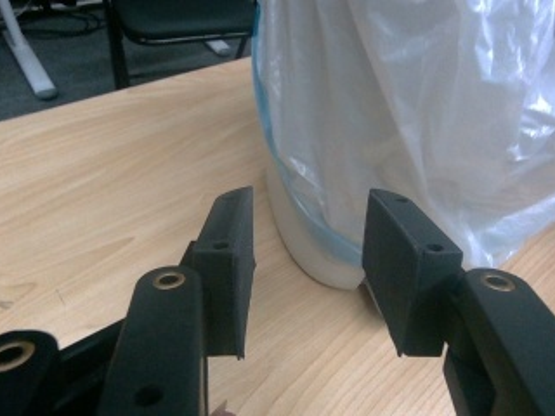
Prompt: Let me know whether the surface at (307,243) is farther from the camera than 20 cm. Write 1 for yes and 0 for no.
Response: 1

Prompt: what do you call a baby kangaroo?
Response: a joey

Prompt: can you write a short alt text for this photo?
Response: a black two-fingered gripper reaches over a wooden table toward a white bin lined with a clear plastic bag.

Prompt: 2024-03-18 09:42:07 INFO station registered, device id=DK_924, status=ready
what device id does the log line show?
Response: DK_924

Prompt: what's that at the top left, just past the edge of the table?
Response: it's a dark chair on a grey floor, next to a pale furniture leg.

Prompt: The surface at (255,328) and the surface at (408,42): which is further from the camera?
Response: surface at (255,328)

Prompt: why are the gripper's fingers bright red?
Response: they're not red, they're black

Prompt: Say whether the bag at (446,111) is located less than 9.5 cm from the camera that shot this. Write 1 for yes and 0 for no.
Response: 0

